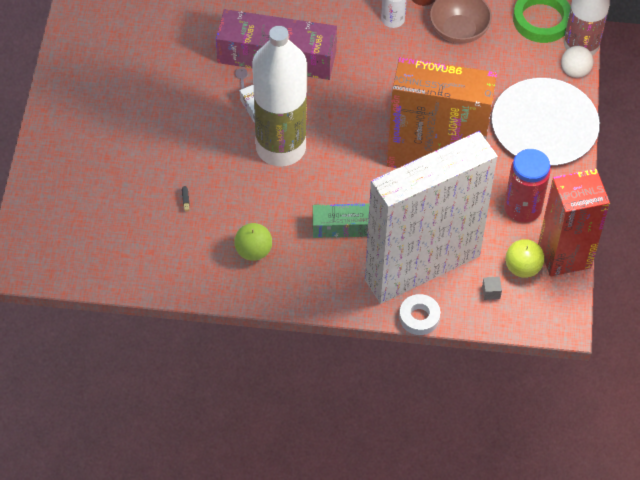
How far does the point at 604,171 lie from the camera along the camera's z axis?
13.231 ft

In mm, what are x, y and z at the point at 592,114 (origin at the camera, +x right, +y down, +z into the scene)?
(480, -221, 2959)

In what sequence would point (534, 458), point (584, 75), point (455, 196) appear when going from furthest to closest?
point (534, 458) > point (584, 75) > point (455, 196)

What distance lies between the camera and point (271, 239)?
279.6 centimetres

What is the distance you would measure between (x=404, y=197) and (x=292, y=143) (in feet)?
1.289

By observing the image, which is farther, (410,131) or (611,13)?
(611,13)

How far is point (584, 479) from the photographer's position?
142.13 inches

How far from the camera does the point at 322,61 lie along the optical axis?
2.975 metres

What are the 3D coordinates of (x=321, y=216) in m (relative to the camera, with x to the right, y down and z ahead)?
(0.003, -0.039, 2.816)

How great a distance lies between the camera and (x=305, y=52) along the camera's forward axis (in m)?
2.962

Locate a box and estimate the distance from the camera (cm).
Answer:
[436, 108], 275.1 cm

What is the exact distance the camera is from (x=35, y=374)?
3.732 meters

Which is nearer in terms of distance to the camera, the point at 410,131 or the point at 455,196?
the point at 455,196

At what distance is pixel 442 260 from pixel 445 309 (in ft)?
0.267

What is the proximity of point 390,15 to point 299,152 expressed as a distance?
0.337m

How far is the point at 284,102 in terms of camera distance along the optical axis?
276.1 centimetres

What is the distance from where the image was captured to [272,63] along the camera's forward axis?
270.3cm

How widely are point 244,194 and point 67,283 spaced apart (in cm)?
34.0
